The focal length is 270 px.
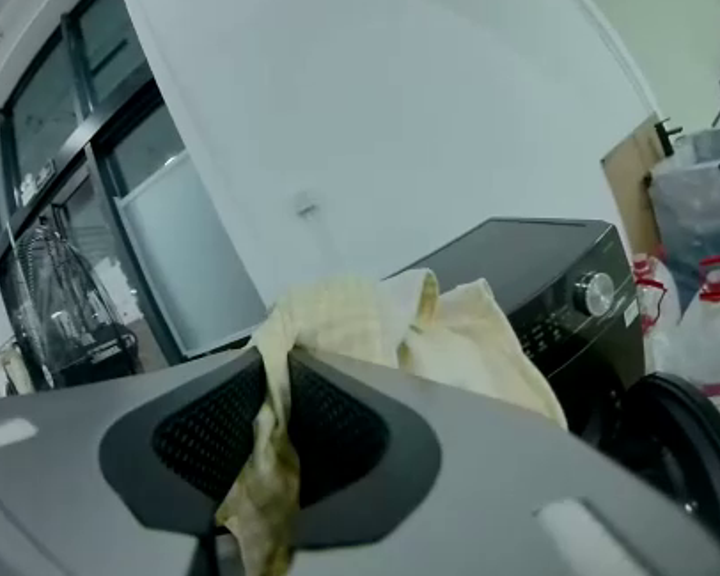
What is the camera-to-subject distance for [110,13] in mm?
834

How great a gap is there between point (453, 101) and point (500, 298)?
947 millimetres

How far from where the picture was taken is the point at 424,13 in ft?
2.74

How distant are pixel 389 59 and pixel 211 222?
1282mm

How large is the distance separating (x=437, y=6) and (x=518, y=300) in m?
1.33

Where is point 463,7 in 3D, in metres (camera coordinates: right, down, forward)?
(0.595, -1.209, 0.833)

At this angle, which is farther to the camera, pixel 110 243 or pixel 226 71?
pixel 110 243

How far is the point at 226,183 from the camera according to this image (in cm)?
101.2

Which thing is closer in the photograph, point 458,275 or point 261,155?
point 458,275

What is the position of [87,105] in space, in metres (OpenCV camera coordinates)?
(-2.113, -1.371, 1.054)

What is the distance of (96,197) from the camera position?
3.927 feet

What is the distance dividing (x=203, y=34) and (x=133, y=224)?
1323mm

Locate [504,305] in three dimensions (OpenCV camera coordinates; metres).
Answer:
(0.214, 0.032, 0.405)

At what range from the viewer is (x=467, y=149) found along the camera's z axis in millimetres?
1011

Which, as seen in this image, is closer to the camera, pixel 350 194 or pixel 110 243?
pixel 350 194

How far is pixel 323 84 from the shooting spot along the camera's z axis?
91.2cm

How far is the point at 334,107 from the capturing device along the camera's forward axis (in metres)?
0.94

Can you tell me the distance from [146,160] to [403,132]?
1687mm

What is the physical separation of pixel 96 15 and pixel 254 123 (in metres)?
2.57

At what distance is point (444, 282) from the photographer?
610 mm

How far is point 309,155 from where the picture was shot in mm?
995
